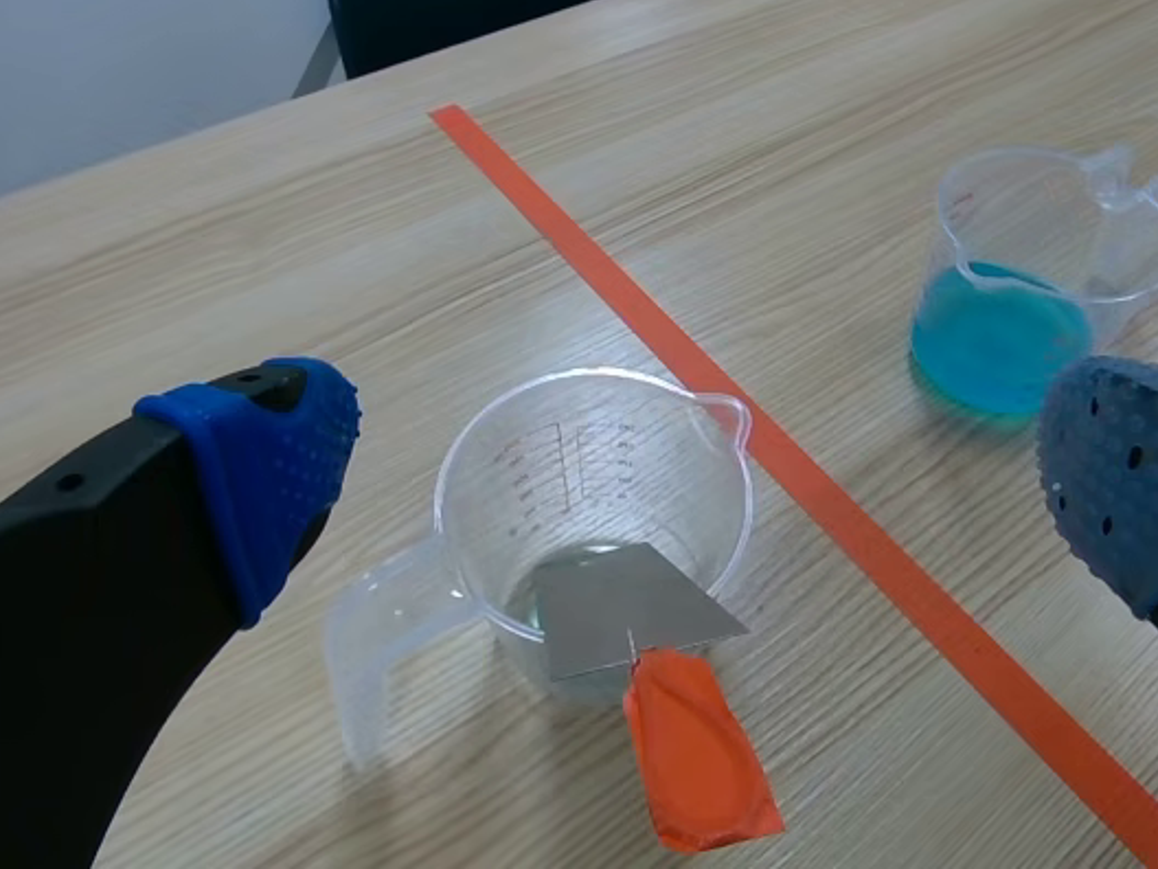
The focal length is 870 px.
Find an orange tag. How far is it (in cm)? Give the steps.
Pixel: (702, 775)
Endpoints: (639, 759), (744, 733)
Size in the image = sqrt((744 - 639)^2 + (759 - 733)^2) = 108 px
Real size ≈ 1.9 cm
Distance from the camera = focal length * real size / size in the image = 870 * 1.9 / 108 = 15.3 cm
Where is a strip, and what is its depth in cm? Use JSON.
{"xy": [1029, 709], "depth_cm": 29.8}
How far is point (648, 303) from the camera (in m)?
0.425
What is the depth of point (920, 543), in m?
0.341
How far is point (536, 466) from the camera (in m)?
0.303
